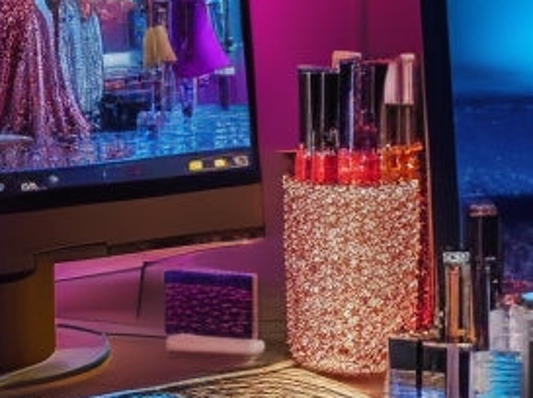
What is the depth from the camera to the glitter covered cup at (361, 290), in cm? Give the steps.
Edge pixels: (355, 185), (355, 380)
Real span across the view ≈ 16.8 cm
Apparent span = 380 - 185 = 195 px
Focal length ≈ 2040 px
Depth = focal length * real span / apparent span = 2040 * 16.8 / 195 = 175.8 cm
